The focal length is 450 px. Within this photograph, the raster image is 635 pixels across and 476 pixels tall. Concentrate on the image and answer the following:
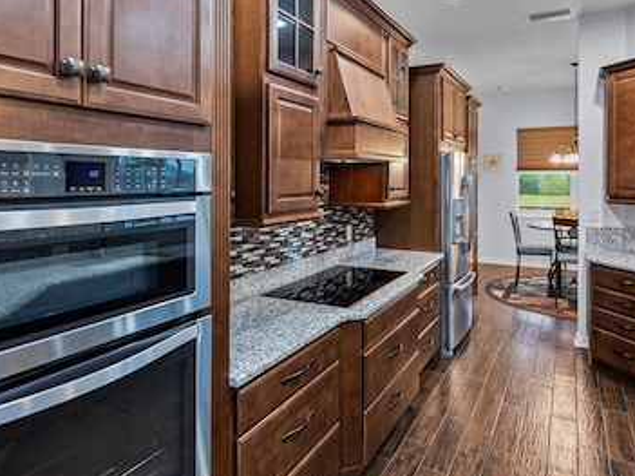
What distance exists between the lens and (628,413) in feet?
9.89

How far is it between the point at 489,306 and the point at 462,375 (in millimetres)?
2015

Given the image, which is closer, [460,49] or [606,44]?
[606,44]

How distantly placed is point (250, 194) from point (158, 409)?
3.05ft

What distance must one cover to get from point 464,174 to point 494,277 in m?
3.25

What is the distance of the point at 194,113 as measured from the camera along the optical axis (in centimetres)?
130

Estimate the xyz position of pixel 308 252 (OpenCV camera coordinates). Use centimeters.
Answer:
(-5, 7, 310)

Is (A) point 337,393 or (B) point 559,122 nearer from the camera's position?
(A) point 337,393

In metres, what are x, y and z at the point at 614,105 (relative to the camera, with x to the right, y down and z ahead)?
(2.40, -1.08, 3.42)

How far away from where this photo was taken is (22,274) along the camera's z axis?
0.96 meters

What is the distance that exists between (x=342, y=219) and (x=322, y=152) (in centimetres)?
124

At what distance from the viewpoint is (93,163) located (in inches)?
40.9

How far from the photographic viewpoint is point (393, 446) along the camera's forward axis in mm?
2731

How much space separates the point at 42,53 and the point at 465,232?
383cm

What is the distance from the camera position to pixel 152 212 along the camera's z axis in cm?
118

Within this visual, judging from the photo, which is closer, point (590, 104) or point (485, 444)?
point (485, 444)

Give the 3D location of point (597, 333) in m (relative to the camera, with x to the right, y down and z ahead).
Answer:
(2.23, 0.73, 3.58)

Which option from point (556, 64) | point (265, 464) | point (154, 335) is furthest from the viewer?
point (556, 64)

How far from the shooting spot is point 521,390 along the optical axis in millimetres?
3339

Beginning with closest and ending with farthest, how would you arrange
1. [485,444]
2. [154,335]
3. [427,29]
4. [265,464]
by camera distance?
[154,335], [265,464], [485,444], [427,29]

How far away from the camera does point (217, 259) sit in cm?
144

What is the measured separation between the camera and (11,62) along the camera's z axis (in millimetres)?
902

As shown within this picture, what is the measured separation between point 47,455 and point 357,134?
184 cm
